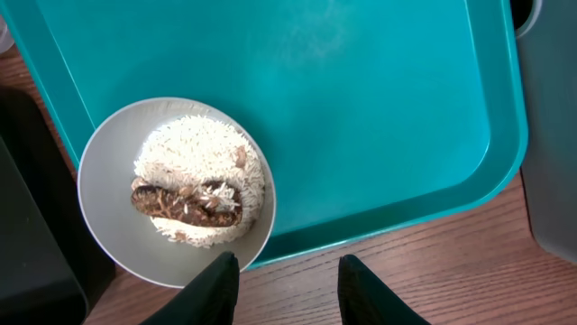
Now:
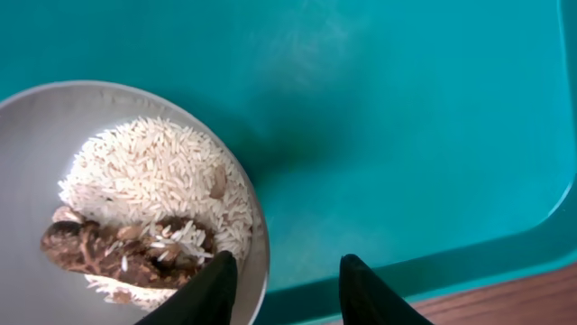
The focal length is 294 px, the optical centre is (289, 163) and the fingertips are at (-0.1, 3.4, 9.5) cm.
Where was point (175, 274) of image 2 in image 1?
[217, 216]
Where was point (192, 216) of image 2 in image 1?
[224, 179]
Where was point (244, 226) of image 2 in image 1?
[259, 186]
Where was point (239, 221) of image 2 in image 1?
[255, 183]
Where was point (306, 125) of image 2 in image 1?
[299, 116]
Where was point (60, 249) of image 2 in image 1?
[144, 202]
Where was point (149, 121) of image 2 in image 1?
[192, 118]
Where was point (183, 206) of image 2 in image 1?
[218, 173]
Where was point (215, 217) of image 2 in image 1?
[239, 180]
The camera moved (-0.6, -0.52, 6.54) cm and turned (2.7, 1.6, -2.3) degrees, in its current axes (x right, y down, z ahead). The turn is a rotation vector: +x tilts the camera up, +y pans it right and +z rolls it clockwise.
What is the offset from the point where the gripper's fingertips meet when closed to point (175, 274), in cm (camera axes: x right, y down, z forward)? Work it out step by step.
Match in image 1: (217, 216)
Lens distortion: small
Without the rotation = (217, 216) rotated by (-2.7, -1.6, 2.3) degrees = (205, 228)
Disparity in y = 228 - 274 = -46 px
Pixels from centre = 228 - 163 = 65 px
Depth = (focal length * move down - pixels from centre * move ahead) / disparity = (294 * (-0.52) - 65 * 6.54) / (-46) = (-152.88 - 425.1) / (-46) = -577.98 / (-46) = 12.6 cm
Right of the camera = (x - centre x) * depth / focal length = (175 - 289) * 12.6 / 294 = -4.9 cm
Down from the camera = (y - centre y) * depth / focal length = (274 - 163) * 12.6 / 294 = 4.8 cm
From the fingertips = (right, down, depth) - fingertips = (-4.9, 4.8, 12.6) - (-0.1, 3.4, 9.5) = (-4.8, 1.4, 3.1) cm
Between the fingers? no
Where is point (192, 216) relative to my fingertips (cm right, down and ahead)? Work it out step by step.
Match in image 1: (224, 179)
Lens distortion: small
Without the rotation = (224, 179) rotated by (-2.7, -1.6, 2.3) degrees = (214, 190)
Disparity in y = 190 - 216 = -26 px
Pixels from centre = 190 - 163 = 27 px
Depth = (focal length * move down - pixels from centre * move ahead) / disparity = (294 * (-0.52) - 27 * 6.54) / (-26) = (-152.88 - 176.58) / (-26) = -329.46 / (-26) = 12.7 cm
Right of the camera = (x - centre x) * depth / focal length = (192 - 289) * 12.7 / 294 = -4.2 cm
Down from the camera = (y - centre y) * depth / focal length = (216 - 163) * 12.7 / 294 = 2.3 cm
From the fingertips = (right, down, depth) - fingertips = (-4.2, 2.3, 12.7) - (-0.1, 3.4, 9.5) = (-4.1, -1.1, 3.2) cm
Between the fingers? no
